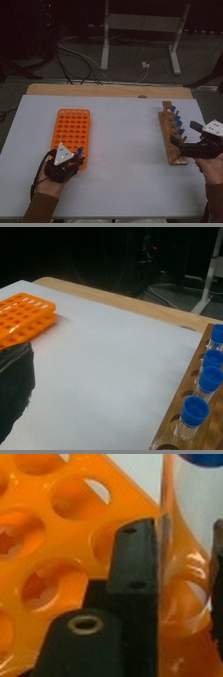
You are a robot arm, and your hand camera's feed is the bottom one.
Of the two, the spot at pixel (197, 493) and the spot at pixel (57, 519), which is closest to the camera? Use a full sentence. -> In the comparison between the spot at pixel (197, 493) and the spot at pixel (57, 519), the closer to the camera is the spot at pixel (197, 493).
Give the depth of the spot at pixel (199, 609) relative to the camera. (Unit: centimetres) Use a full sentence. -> The spot at pixel (199, 609) lies at roughly 9.1 centimeters from the camera.
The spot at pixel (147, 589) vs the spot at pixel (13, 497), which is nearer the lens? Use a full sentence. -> The spot at pixel (147, 589) and the spot at pixel (13, 497) differ in depth, and the closer of them is the spot at pixel (147, 589).
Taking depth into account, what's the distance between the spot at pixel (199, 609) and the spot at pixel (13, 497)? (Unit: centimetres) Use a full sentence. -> A straight line from the spot at pixel (199, 609) to the spot at pixel (13, 497) would be 7.1 centimeters long.
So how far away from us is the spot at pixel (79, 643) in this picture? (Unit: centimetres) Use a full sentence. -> The picture puts the spot at pixel (79, 643) at a depth of 6.8 centimeters.
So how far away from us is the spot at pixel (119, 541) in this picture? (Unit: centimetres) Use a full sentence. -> Measured from the camera, the spot at pixel (119, 541) is 9.4 centimeters away.
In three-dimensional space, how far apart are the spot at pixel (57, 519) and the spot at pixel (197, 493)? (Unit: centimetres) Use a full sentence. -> The straight-line distance between the spot at pixel (57, 519) and the spot at pixel (197, 493) is 6.9 centimeters.
